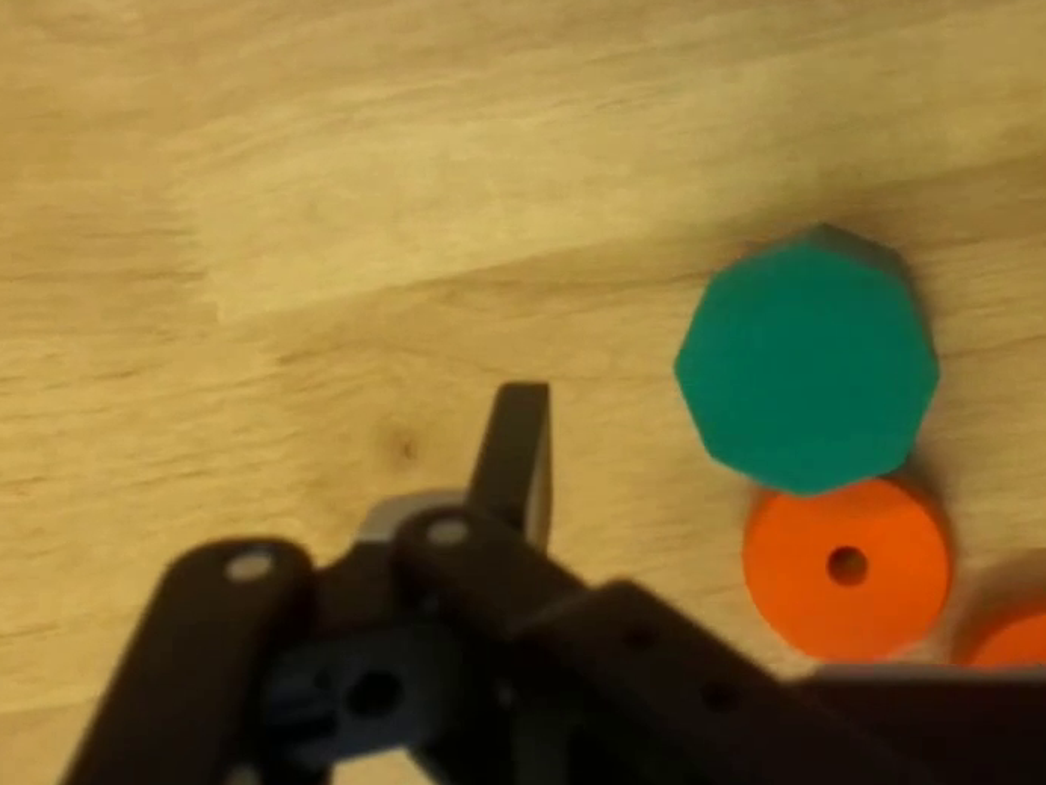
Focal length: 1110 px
What does the green block @ 809,369 measure across in cm? A rough figure will do. Answer in JSON. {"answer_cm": 4}
Find the depth of the green block @ 809,369. (Unit: cm) A rough figure will do. Answer in JSON. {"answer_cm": 16}
